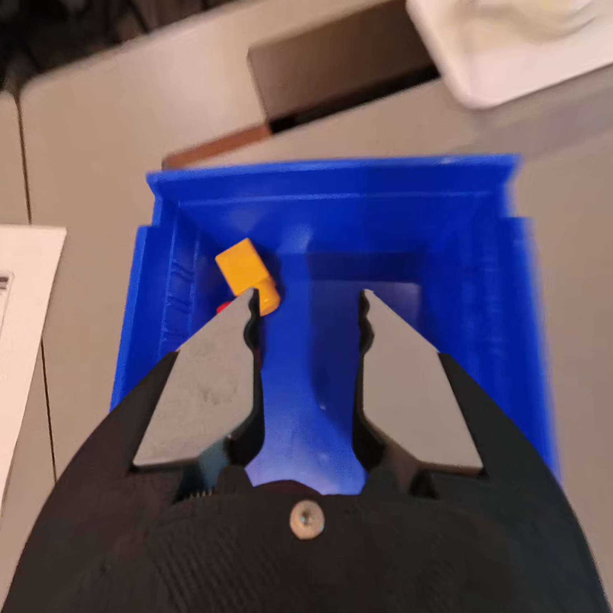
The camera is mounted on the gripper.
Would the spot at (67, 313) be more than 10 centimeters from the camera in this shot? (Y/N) Y
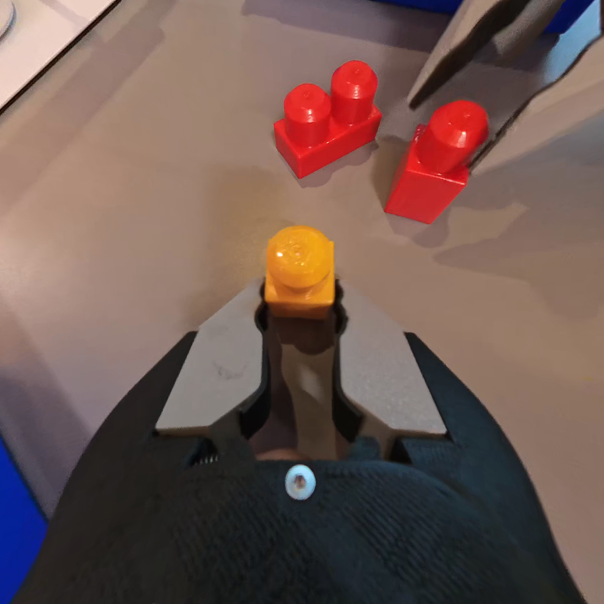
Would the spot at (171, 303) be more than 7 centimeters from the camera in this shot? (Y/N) Y
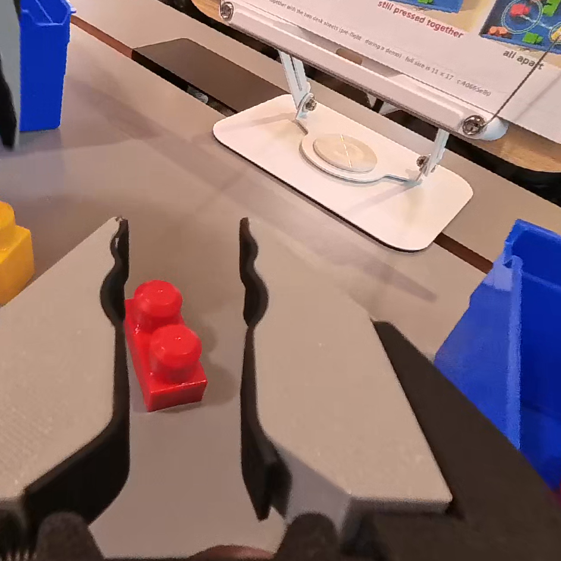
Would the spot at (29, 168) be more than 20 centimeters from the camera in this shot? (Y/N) Y
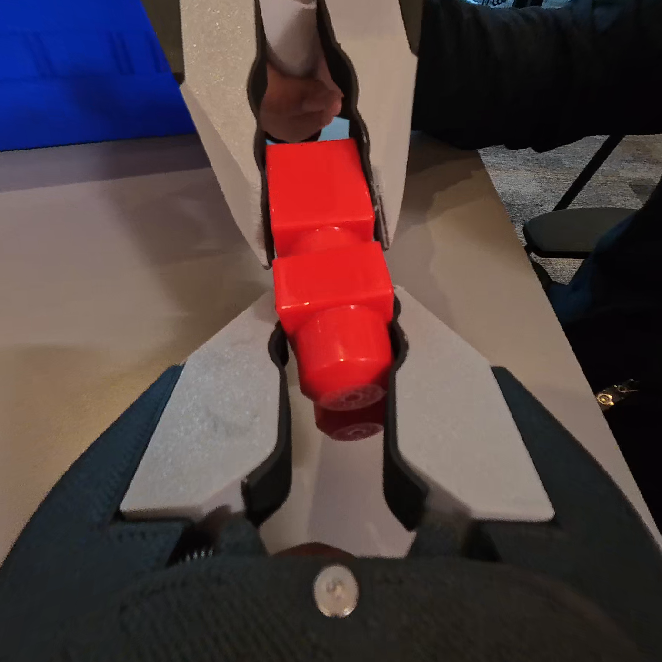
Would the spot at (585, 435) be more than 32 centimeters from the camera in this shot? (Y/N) N
